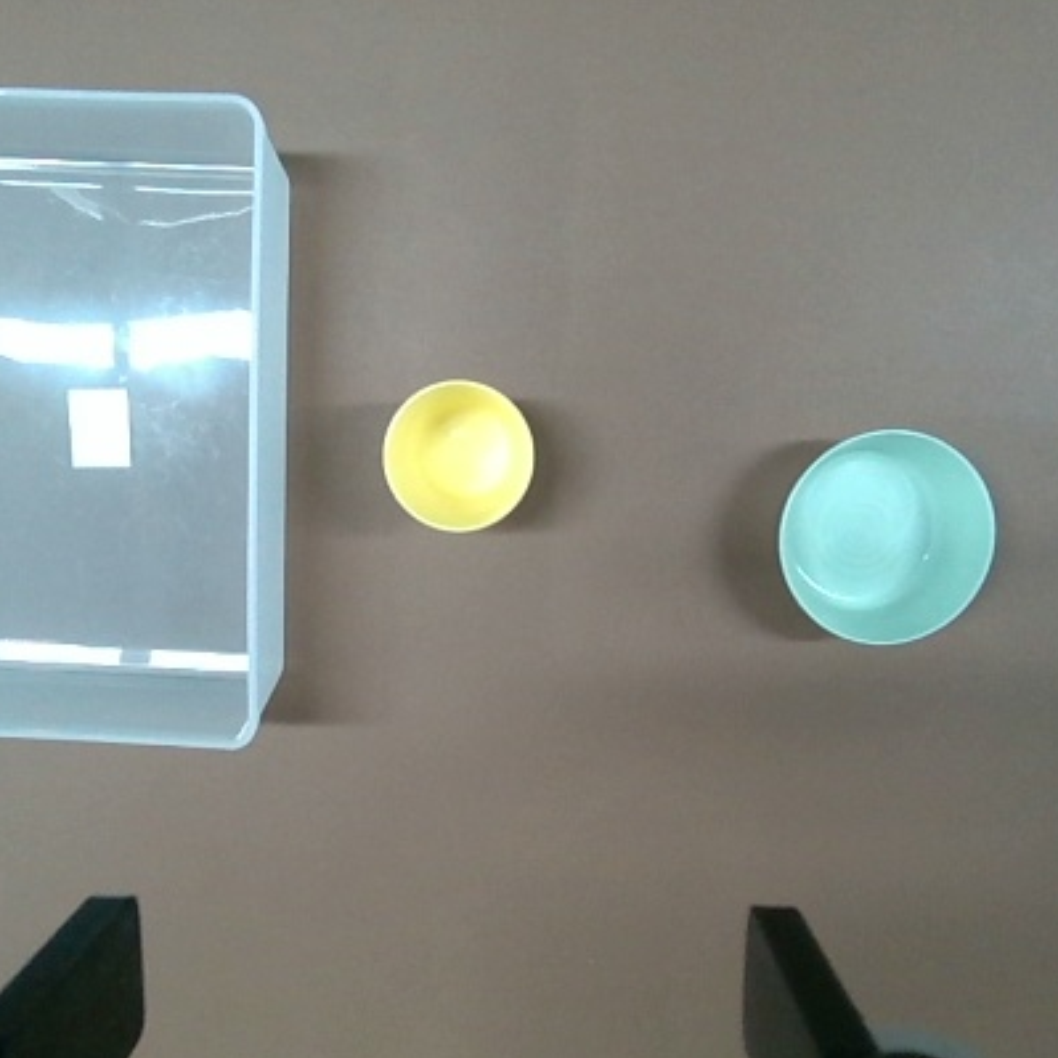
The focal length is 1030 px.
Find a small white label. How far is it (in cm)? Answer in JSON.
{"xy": [96, 412], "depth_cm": 60.4}
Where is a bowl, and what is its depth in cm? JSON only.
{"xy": [886, 526], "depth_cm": 60.9}
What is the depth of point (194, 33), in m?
0.575
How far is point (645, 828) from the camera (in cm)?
63.8
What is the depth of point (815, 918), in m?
0.646
